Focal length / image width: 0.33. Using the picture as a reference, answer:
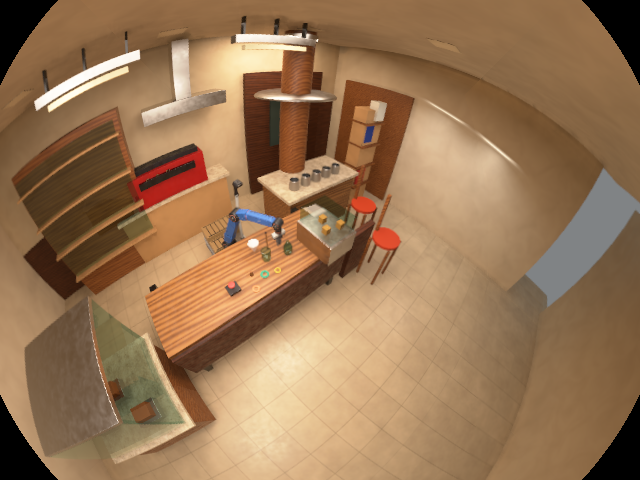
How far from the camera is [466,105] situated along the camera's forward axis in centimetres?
228.0

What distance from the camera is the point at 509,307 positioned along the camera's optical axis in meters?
2.76

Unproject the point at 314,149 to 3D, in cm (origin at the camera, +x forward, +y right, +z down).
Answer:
(455.8, -12.5, -204.9)

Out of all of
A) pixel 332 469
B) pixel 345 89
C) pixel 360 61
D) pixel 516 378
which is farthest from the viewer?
pixel 345 89

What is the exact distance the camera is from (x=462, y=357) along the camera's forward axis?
219.7 cm

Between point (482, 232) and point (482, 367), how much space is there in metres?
2.27

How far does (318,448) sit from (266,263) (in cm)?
204.2

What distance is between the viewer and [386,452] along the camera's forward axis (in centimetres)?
140.7

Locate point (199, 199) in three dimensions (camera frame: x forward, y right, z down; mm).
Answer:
(2913, -1862, -626)

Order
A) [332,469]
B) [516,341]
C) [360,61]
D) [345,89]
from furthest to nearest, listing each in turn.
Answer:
1. [345,89]
2. [360,61]
3. [516,341]
4. [332,469]

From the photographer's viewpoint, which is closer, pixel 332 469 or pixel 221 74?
pixel 332 469

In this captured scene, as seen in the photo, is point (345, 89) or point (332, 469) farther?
point (345, 89)

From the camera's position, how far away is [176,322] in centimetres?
144.7

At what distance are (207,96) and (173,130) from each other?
82.7 cm

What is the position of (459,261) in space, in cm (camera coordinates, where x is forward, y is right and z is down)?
(343.8, 263.0, 40.5)

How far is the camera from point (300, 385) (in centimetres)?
194.3

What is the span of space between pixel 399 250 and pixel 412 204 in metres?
1.14

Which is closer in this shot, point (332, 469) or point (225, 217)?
point (332, 469)

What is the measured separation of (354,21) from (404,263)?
331.1cm

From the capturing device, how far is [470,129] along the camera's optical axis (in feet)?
8.01

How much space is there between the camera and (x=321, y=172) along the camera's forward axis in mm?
3062

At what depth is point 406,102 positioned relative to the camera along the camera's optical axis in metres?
2.93

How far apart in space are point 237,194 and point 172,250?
1.75 meters
